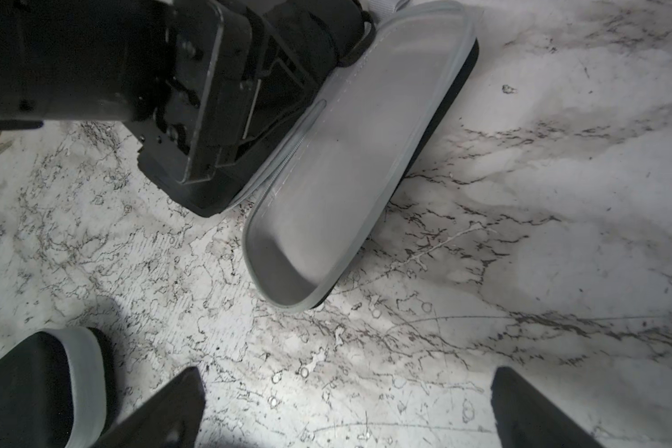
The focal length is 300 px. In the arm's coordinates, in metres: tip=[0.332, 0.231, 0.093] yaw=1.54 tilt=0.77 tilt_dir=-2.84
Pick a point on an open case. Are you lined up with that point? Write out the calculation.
Open case: at (350, 152)
Where the gripper would land if lowered straight down: (393, 349)
Offset right in the image ≈ -0.026 m
Offset up in the image ≈ 0.114 m
Image right, in the arm's axes = (cos(yaw), sin(yaw)) = (cos(1.54), sin(1.54)) = (0.031, 1.000)
Image up, in the arm's axes = (-sin(yaw), cos(yaw)) = (-1.000, 0.031)
Move = offset right × image right + offset up × image up = -0.026 × (0.031, 1.000) + 0.114 × (-1.000, 0.031) = (-0.115, -0.022) m
Target = tip + move = (0.332, 0.231) + (-0.115, -0.022) = (0.217, 0.209) m
Distance to move = √((-0.115)² + (-0.022)²) = 0.117 m
Lined up (within 0.02 m)? 0.117 ≥ 0.02, so no
